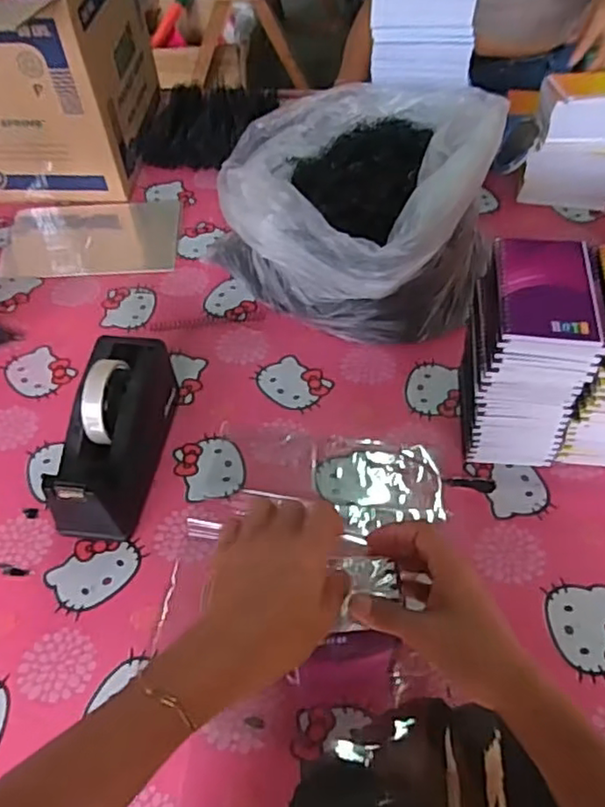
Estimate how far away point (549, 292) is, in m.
0.546
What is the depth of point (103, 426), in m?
0.603
